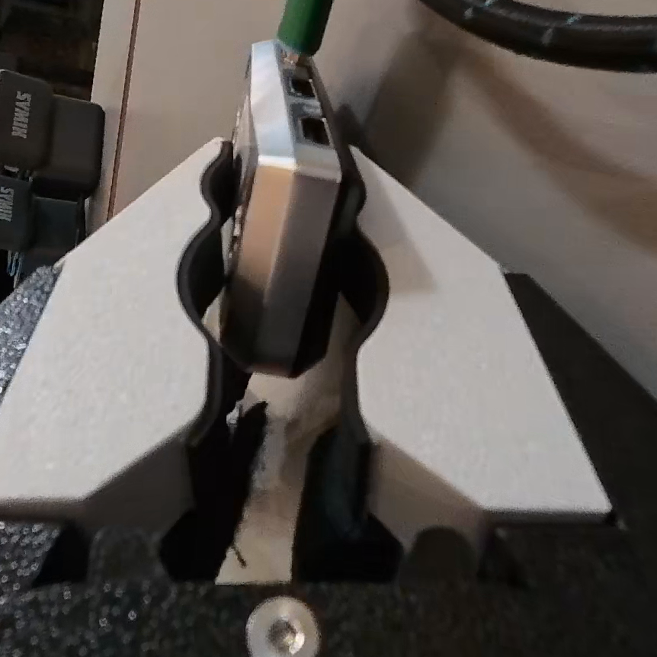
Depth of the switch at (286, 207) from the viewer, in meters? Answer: 0.092 m.
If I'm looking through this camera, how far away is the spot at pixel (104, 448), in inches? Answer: 2.8 in.
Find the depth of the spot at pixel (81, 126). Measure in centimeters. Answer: 45.6 cm.
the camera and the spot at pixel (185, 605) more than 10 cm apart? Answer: No.
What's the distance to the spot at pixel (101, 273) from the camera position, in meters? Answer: 0.091 m.
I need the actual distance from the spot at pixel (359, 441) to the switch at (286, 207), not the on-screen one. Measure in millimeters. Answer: 37 mm.
